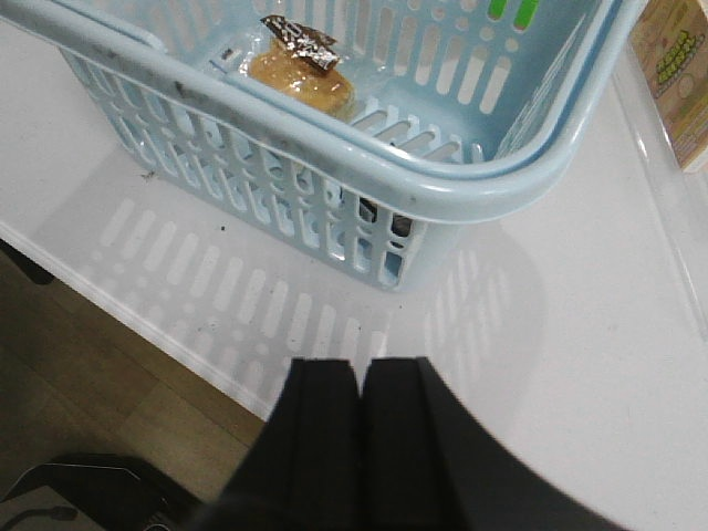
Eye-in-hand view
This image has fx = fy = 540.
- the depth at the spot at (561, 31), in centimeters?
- 34.0cm.
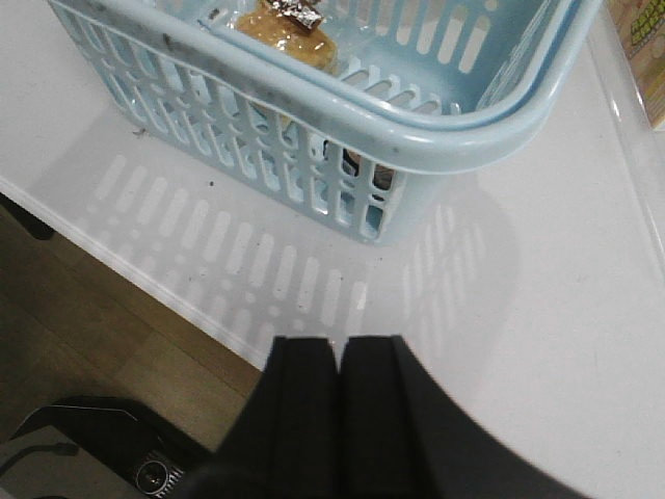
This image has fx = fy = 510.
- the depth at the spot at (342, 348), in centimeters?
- 35.6cm.
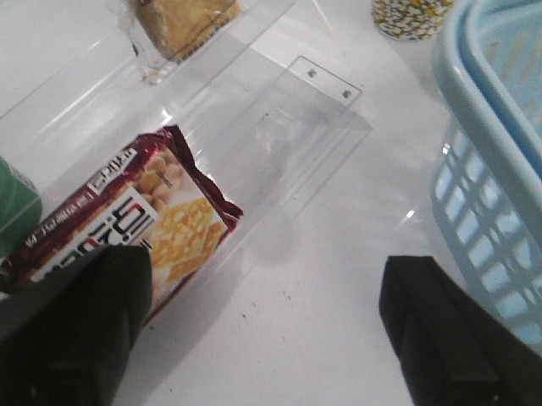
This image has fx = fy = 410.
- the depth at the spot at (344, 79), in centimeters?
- 45.6cm.
